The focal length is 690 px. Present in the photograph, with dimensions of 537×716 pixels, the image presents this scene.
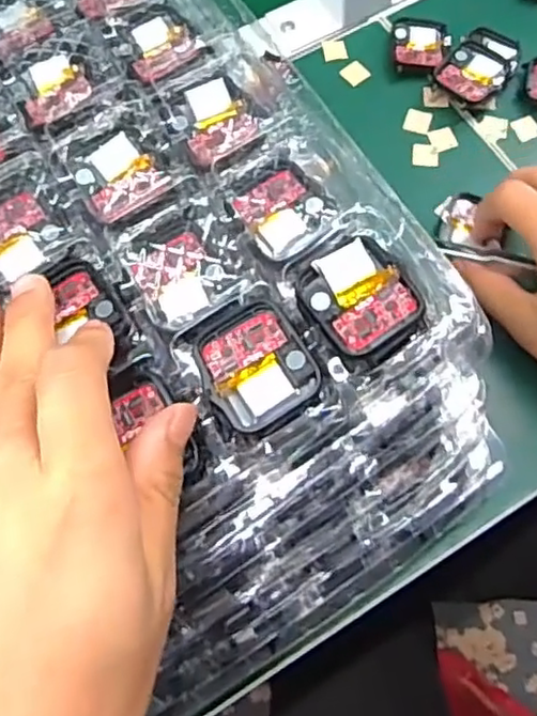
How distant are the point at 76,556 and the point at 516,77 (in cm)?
37.9

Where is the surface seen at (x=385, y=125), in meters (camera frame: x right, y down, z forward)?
(0.074, -0.148, 0.414)

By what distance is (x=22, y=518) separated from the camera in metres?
0.20

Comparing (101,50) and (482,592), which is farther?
(482,592)

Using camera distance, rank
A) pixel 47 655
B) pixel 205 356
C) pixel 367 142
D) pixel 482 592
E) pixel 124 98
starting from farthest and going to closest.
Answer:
pixel 482 592
pixel 367 142
pixel 124 98
pixel 205 356
pixel 47 655

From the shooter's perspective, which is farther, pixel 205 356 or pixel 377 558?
pixel 377 558

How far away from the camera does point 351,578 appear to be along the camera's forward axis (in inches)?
12.67

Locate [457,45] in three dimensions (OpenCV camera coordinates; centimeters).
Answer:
(12.2, -20.3, 41.5)

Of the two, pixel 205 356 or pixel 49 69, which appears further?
pixel 49 69

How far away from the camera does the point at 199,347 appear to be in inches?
10.20

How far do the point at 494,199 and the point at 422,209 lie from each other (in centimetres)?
5.8

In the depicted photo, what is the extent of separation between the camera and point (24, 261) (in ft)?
0.94

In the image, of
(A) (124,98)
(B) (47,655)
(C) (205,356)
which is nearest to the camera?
(B) (47,655)

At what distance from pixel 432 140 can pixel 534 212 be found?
0.374 feet

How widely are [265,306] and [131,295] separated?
5.6 centimetres

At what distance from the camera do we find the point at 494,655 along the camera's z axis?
98.9 cm

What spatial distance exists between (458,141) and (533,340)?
0.474 ft

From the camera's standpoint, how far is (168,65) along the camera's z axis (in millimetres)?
302

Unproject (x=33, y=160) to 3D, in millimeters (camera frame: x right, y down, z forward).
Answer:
(-101, -87, 292)

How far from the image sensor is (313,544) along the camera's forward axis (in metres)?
0.30

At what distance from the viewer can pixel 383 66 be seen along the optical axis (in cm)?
42.4

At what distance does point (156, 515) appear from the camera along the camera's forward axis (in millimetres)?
224

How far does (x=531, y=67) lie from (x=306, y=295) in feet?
0.89
